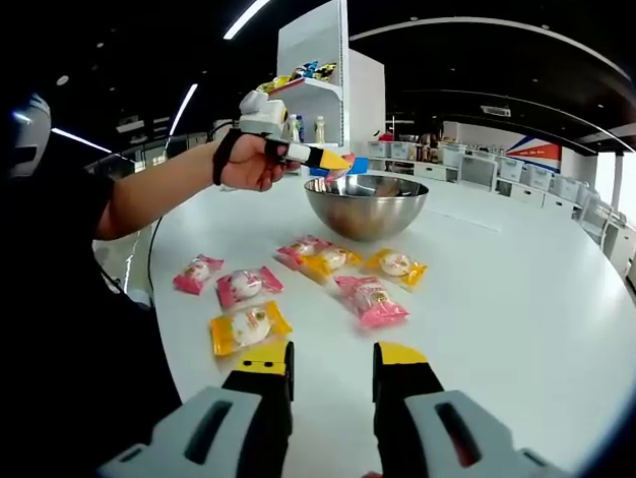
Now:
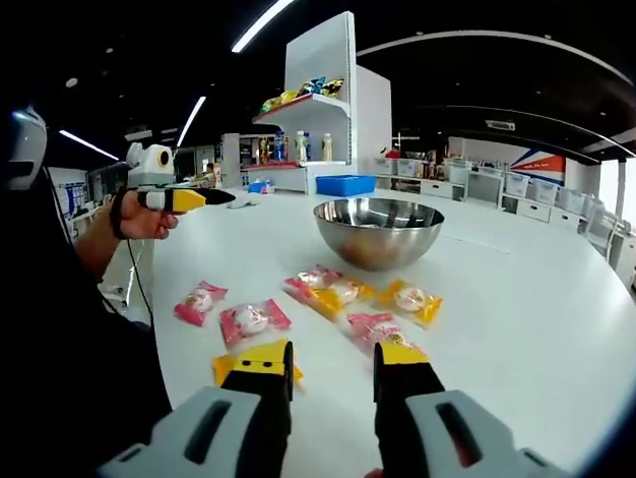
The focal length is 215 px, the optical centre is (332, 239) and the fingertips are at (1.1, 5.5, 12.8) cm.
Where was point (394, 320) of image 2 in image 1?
[379, 282]
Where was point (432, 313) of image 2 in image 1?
[416, 278]
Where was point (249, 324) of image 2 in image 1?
[244, 288]
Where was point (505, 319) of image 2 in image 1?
[489, 287]
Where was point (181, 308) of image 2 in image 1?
[180, 279]
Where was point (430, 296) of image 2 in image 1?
[415, 262]
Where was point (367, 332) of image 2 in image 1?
[353, 292]
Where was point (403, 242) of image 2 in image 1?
[388, 211]
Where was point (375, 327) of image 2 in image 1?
[361, 287]
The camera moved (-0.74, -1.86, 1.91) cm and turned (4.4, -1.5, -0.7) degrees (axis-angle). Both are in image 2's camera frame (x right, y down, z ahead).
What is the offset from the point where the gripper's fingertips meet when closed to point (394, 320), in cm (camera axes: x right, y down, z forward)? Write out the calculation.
In image 1: (379, 282)
Lens distortion: too large to triangulate
Estimated depth ~ 20.1 cm
Right of the camera ~ 6.3 cm
Down from the camera ~ 8.2 cm
Offset = (right, down, depth) - fingertips = (6.3, 8.2, 20.1) - (1.1, 5.5, 12.8) = (5.2, 2.7, 7.3) cm
If I closed now, would that point be between the fingertips? no
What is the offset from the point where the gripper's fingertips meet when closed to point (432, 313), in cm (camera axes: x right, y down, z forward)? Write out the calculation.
In image 1: (416, 278)
Lens distortion: too large to triangulate
Estimated depth ~ 21.0 cm
Right of the camera ~ 11.1 cm
Down from the camera ~ 8.2 cm
Offset = (right, down, depth) - fingertips = (11.1, 8.2, 21.0) - (1.1, 5.5, 12.8) = (10.0, 2.7, 8.2) cm
If I closed now, would that point be between the fingertips? no
